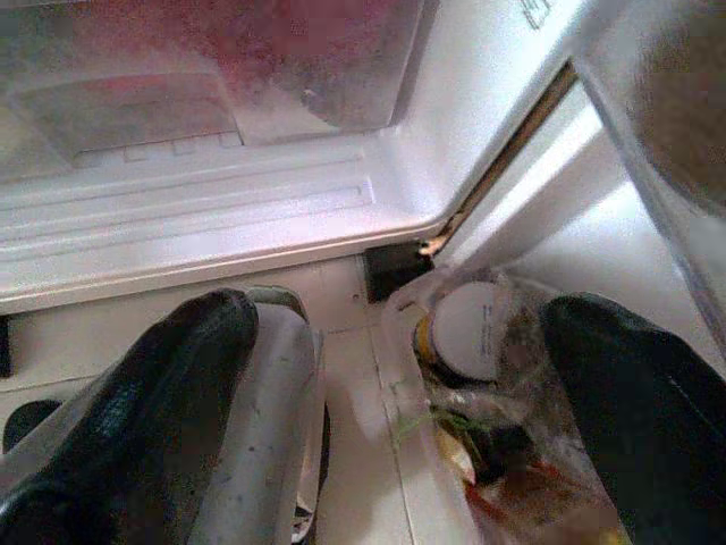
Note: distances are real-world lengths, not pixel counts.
> How far is pixel (565, 147) from pixel (220, 249)?
About 0.366 metres.
> How far is pixel (509, 70) from pixel (508, 28)?
About 0.023 metres.
> How far is pixel (377, 299) from pixel (338, 85)?
About 0.254 metres.
> is pixel (338, 85) behind pixel (509, 70) depth-wise
Yes.
> Can you tell how far pixel (383, 419) is from the camera?
About 0.556 metres.
> Depth of pixel (508, 28) from the viewer?
About 0.255 metres.
